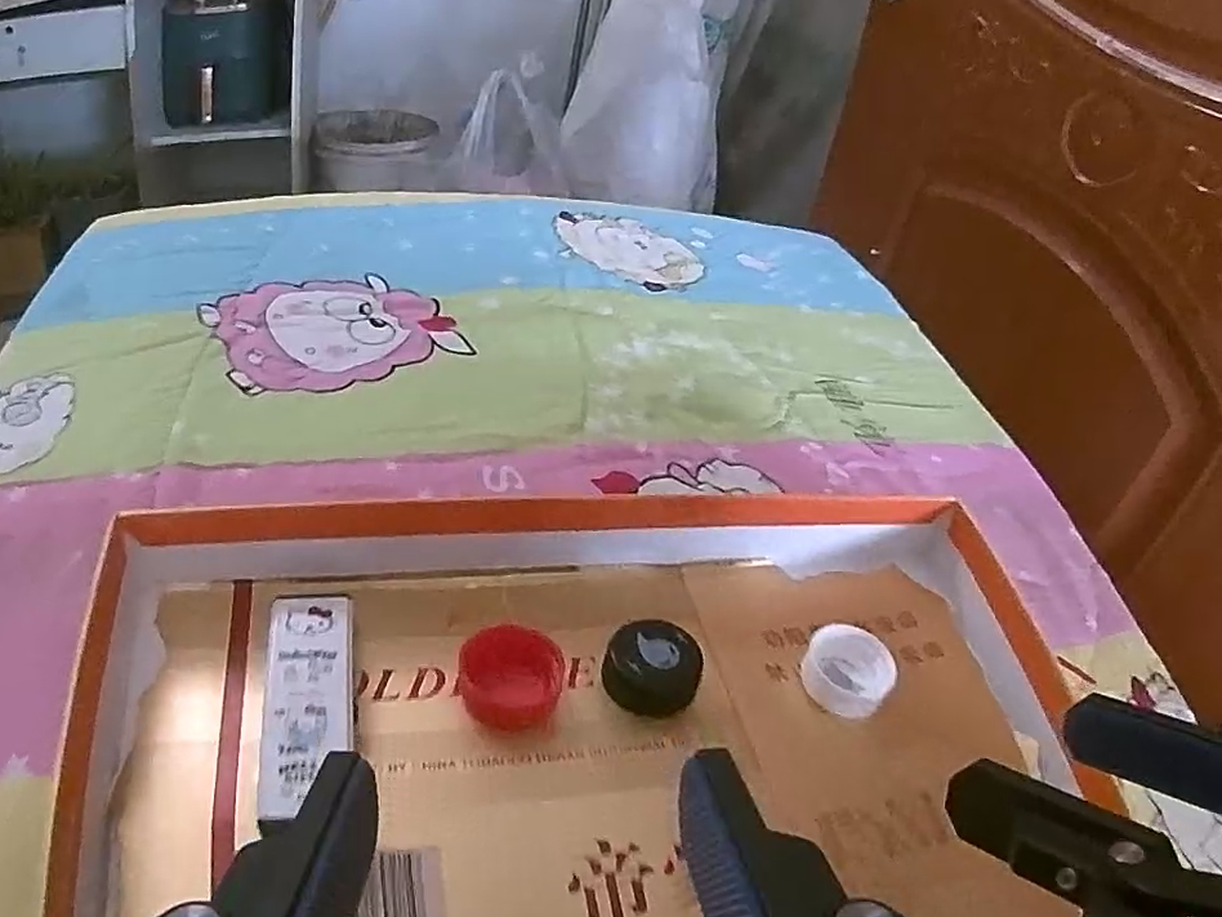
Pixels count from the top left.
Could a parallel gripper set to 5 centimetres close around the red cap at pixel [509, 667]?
yes
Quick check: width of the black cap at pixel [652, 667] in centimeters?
roughly 2.9 centimetres
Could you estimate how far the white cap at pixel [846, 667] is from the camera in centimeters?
It's 23.6 centimetres away.
